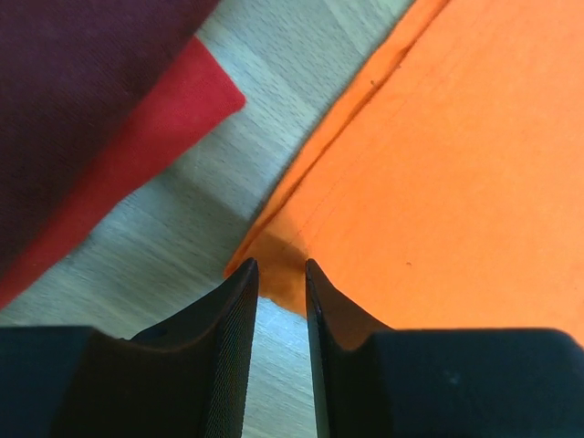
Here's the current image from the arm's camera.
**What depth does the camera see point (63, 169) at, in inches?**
I'd estimate 3.1 inches.

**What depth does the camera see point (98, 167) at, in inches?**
I'd estimate 3.9 inches.

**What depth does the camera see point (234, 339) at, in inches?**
I'd estimate 3.8 inches.

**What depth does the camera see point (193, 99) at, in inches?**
I'd estimate 4.1 inches.

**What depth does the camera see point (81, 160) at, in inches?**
I'd estimate 3.2 inches.

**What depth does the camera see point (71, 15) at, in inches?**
I'd estimate 2.7 inches.

